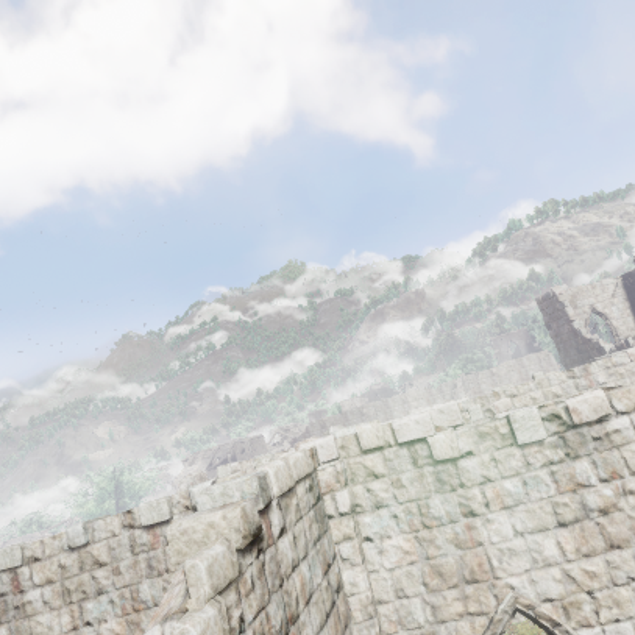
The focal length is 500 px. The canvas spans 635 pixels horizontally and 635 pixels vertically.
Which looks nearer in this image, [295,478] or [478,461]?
[295,478]

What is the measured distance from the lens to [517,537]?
7201mm

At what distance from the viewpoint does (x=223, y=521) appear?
4.93 metres

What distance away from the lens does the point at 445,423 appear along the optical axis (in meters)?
8.12

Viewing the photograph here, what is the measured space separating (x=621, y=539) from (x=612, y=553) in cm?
23

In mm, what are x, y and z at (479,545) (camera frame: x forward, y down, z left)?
(7312, 3315, -2370)

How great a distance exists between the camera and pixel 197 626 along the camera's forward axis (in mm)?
3936

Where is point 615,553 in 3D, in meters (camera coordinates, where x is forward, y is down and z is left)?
(6.86, 3.24, -4.10)

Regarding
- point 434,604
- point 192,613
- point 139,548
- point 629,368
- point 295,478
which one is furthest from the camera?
point 629,368

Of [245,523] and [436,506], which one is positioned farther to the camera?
[436,506]

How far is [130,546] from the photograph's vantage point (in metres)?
8.70

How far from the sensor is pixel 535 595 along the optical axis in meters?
7.03

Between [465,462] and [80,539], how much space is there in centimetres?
664

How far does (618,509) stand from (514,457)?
1486 millimetres

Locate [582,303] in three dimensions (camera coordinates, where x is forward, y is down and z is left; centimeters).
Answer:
(2861, -77, -1548)

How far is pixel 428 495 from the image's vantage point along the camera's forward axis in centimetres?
759

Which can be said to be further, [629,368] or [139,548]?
[629,368]

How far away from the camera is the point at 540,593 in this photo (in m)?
7.02

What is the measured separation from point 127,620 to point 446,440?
6.03 meters

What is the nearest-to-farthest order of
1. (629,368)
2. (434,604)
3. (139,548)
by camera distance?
(434,604) < (139,548) < (629,368)

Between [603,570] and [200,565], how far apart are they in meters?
5.70

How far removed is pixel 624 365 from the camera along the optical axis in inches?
615

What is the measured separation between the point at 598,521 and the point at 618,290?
87.3ft
